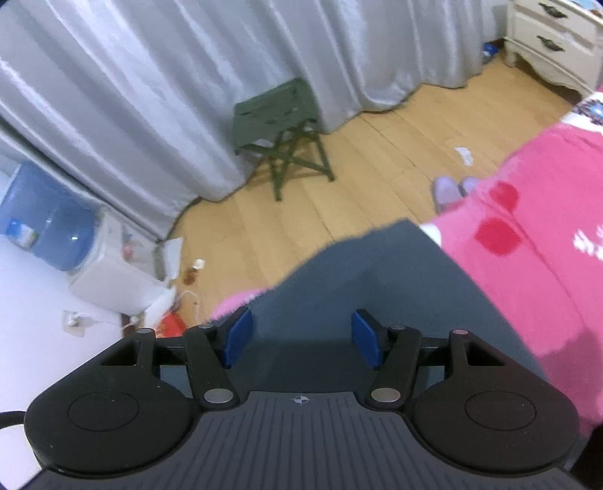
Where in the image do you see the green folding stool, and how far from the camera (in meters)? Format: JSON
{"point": [279, 117], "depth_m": 0.872}
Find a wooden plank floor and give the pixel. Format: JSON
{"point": [339, 181]}
